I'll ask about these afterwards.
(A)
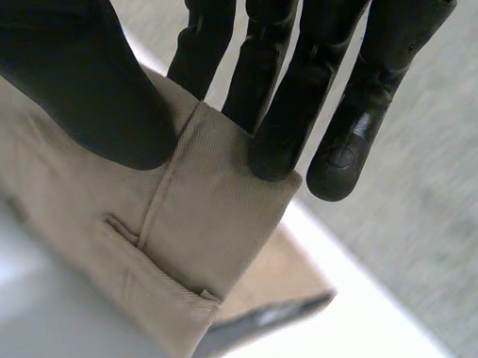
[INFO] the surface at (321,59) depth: 5 in
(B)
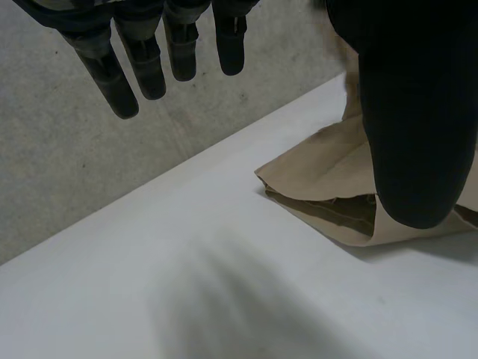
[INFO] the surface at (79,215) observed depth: 25 in
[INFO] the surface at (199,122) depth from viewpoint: 29 in
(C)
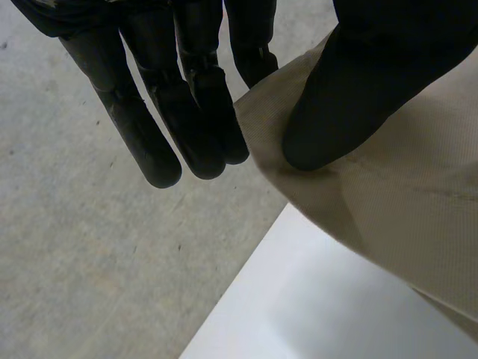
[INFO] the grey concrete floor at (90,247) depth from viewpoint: 17 in
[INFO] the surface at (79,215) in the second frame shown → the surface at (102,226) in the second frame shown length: 6 in
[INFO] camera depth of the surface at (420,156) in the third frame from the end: 24 in
